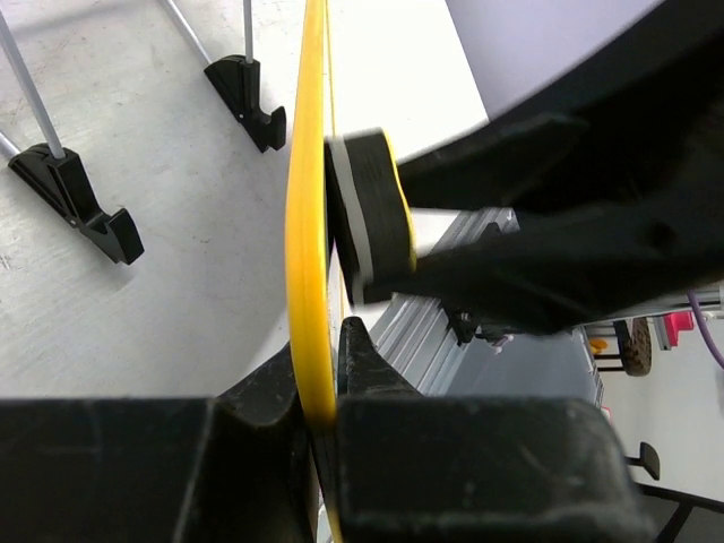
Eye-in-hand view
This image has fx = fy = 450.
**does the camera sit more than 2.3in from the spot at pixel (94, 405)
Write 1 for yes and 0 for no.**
0

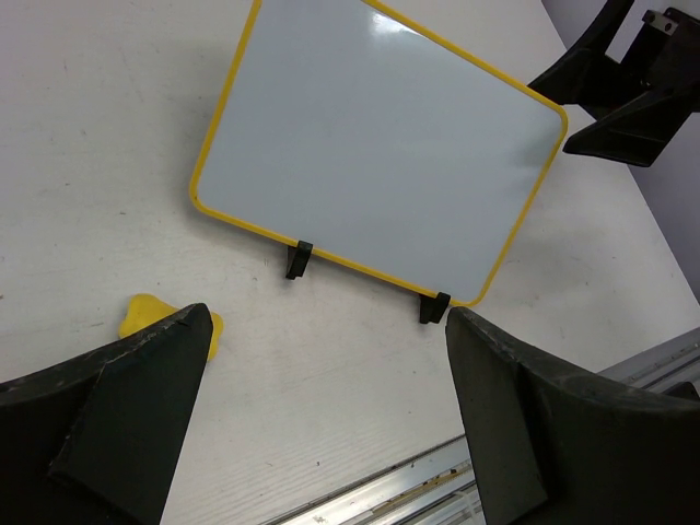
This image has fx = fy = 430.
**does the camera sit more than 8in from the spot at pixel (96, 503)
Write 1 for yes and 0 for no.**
0

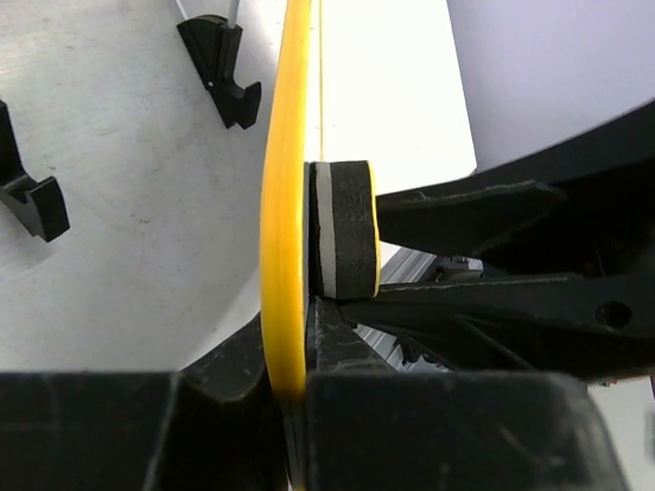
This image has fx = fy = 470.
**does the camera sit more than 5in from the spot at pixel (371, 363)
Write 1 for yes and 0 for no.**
0

